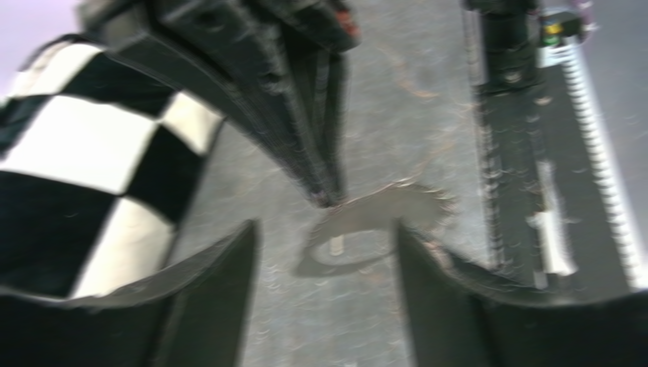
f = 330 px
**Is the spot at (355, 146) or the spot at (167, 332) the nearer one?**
The spot at (167, 332)

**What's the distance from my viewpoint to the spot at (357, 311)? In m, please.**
0.408 metres

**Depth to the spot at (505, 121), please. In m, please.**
0.445 metres

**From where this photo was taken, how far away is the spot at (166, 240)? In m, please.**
0.569 metres

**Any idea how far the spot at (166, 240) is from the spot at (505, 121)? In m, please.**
0.566 metres

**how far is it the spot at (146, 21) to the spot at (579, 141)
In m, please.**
0.457 metres

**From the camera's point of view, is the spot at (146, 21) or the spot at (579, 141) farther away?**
The spot at (579, 141)

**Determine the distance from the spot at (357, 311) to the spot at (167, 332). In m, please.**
0.372 metres

